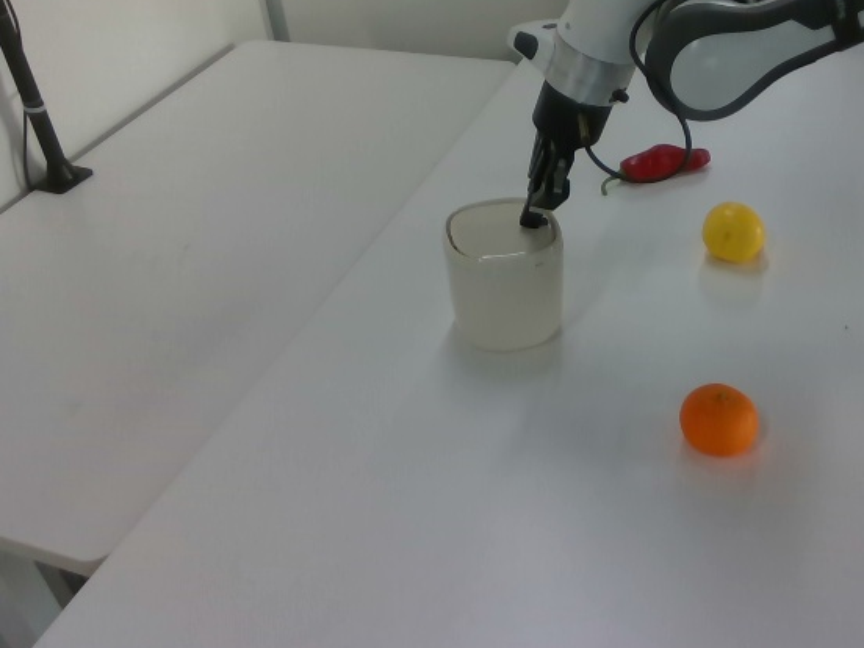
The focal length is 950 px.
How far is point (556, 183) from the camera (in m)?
0.97
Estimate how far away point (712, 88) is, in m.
0.80
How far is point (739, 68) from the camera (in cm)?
79.1
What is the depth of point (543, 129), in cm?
96.2
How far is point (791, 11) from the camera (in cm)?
77.2
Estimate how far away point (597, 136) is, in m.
0.97
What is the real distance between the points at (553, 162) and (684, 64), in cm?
21.1
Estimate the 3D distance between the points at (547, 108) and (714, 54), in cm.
21.1
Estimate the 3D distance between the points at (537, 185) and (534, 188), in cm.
0.6
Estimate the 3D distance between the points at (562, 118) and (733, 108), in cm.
18.5
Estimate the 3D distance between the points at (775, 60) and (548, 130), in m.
0.25
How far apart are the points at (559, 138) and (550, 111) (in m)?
0.03
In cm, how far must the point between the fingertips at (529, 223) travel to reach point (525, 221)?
1.2
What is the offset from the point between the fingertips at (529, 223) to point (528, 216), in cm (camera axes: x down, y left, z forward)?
-0.6, 0.2, -2.1
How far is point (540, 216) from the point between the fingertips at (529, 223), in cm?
2.6
